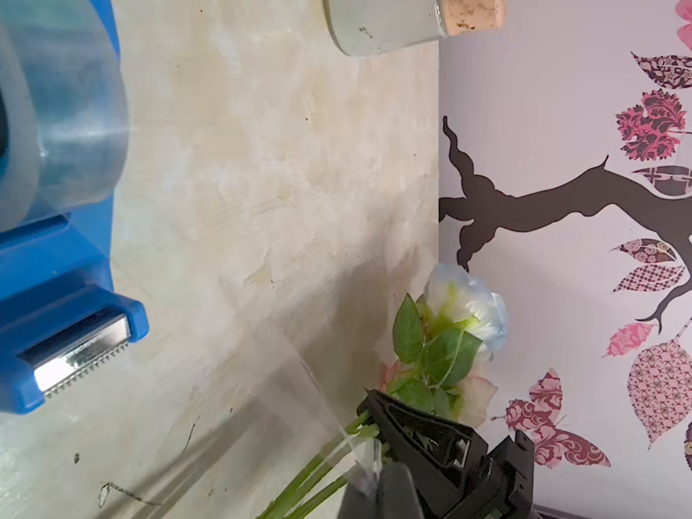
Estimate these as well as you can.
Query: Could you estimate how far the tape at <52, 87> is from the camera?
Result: Maybe 84 mm.
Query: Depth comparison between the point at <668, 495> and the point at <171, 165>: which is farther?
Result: I'd go with the point at <668, 495>.
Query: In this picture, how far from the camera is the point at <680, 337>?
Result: 624 mm or so.
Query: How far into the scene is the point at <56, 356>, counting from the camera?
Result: It's 111 mm away.
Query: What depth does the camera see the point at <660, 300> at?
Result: Somewhere near 623 mm.
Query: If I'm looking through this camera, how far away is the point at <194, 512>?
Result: It's about 224 mm away.
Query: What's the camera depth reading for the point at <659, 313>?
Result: The point at <659, 313> sits about 627 mm away.
